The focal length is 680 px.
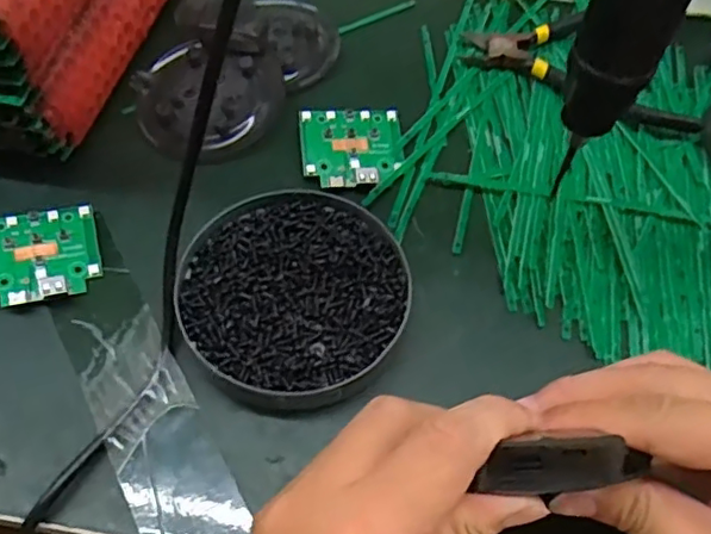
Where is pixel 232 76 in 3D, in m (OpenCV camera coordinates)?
(-0.074, -0.114, 0.406)

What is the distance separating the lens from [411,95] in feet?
1.398

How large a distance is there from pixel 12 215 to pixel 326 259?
0.567ft

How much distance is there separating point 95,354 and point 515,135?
26.9 centimetres

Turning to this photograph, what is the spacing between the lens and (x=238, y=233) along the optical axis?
1.148 feet

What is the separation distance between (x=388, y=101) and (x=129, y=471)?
259mm

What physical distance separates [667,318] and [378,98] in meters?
0.208

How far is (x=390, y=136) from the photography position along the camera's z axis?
1.329 feet

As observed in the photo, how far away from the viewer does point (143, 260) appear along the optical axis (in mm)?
357

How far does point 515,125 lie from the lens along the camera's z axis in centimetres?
41.8

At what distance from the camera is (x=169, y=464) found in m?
0.304

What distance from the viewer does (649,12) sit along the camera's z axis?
0.250 meters

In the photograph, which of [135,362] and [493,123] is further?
[493,123]

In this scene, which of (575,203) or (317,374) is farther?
(575,203)

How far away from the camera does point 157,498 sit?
0.295 m

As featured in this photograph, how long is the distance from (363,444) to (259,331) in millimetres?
121

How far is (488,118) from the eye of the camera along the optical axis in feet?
1.379

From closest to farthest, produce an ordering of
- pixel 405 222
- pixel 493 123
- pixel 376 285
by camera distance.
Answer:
pixel 376 285 < pixel 405 222 < pixel 493 123

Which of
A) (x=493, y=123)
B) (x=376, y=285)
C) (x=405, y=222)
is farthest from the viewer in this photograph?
(x=493, y=123)

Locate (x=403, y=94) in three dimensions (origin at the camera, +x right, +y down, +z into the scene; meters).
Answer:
(0.030, -0.108, 0.426)

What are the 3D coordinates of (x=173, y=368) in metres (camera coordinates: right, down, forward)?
(-0.087, 0.049, 0.322)

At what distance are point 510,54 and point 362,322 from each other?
0.711 ft

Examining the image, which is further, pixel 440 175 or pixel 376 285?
pixel 440 175
